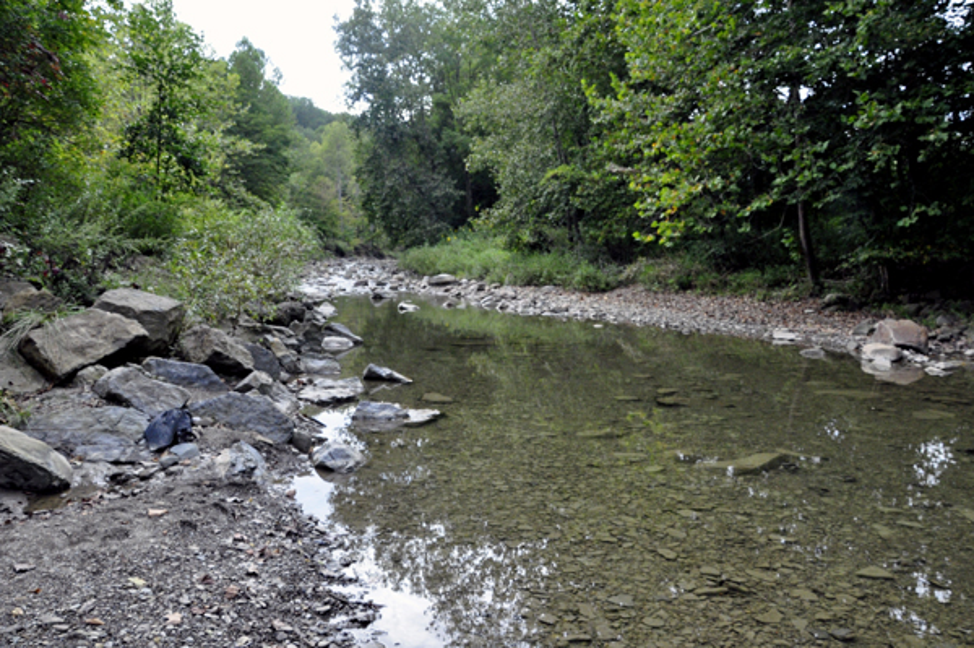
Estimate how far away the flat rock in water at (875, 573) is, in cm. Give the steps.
Edges: (855, 573), (894, 575)
Actual size ≈ 20.4 cm
Size in the image = √((894 - 855)² + (575 - 573)²) = 39 px
Focal length ≈ 540 px
Depth = focal length · actual size / size in the image = 540 · 20.4 / 39 = 282.5 cm
